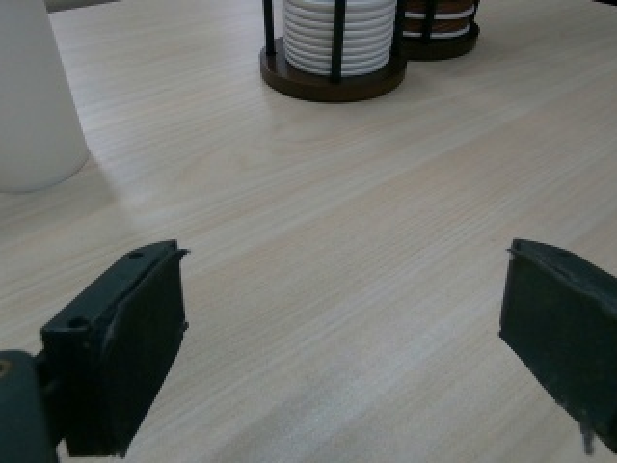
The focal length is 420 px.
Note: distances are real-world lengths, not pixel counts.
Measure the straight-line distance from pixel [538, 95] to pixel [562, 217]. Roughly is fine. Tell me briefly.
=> roughly 13 cm
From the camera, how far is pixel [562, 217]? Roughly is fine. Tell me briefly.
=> About 20 cm.
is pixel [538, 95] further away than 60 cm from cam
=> no
